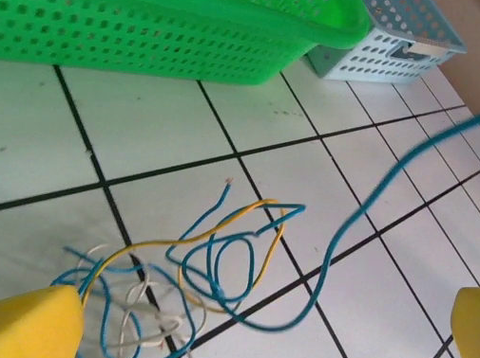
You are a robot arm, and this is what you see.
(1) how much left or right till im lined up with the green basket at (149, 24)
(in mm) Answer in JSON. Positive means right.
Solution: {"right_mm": -63}
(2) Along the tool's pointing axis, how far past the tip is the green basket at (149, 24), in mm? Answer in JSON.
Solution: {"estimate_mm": 148}
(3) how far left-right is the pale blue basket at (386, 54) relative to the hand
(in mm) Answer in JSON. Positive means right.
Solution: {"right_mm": 129}
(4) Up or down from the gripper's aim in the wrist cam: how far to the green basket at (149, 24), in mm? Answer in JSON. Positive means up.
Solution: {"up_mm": 53}
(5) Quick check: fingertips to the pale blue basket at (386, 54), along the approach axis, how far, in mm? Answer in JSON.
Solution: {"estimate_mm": 338}
